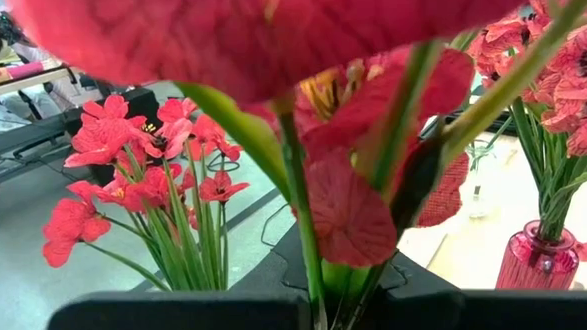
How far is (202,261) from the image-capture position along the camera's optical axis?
20.4cm

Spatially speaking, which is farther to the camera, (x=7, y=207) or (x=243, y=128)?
(x=7, y=207)

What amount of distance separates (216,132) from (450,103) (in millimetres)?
170

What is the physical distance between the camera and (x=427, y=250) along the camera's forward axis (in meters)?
0.436

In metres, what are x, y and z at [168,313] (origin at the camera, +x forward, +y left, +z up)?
(0.035, 0.014, -0.016)

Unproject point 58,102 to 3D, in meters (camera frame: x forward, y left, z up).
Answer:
(2.584, 1.881, 0.500)

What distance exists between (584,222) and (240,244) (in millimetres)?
1497

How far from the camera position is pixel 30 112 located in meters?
2.455

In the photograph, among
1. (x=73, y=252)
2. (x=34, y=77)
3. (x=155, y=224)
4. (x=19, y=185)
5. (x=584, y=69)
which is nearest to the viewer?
(x=584, y=69)

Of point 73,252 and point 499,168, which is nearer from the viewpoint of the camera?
point 499,168

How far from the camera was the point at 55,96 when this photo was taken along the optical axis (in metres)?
2.575

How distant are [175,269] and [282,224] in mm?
1632

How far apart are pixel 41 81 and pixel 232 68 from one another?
8.767 feet

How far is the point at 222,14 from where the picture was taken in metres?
0.041

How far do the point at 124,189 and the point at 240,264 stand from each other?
4.962 feet

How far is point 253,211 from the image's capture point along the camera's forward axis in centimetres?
193.5

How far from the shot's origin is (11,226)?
2.181 m

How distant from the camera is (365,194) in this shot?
62mm

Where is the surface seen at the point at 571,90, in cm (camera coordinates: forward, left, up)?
(12.4, -10.8, 2.9)

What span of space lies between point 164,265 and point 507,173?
0.567m

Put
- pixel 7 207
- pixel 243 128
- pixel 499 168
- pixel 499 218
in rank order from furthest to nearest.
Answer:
pixel 7 207 → pixel 499 168 → pixel 499 218 → pixel 243 128

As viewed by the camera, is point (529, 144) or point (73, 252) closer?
point (529, 144)

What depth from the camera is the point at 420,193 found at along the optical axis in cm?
6.6
